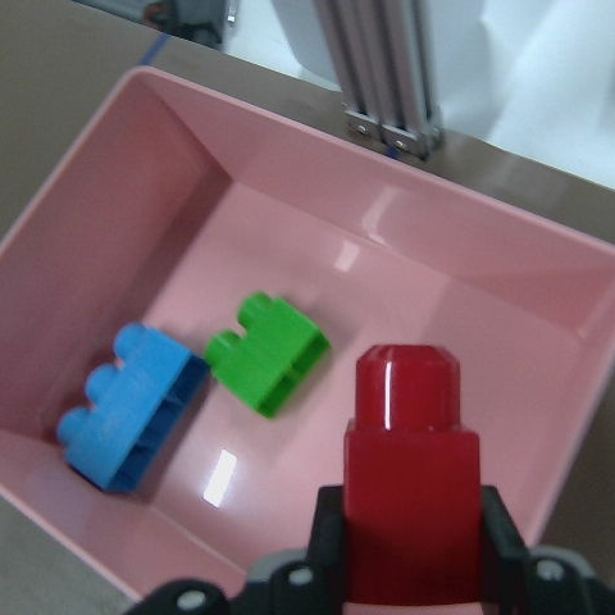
Q: Before the grasp: does the blue block @ 112,441 fit within a 4 centimetres grip aperture?
A: no
Q: What is the longest measurement of the blue block @ 112,441?
A: 9.7 centimetres
Q: From the red block @ 410,458, how far is the blue block @ 112,441?
A: 28.0 centimetres
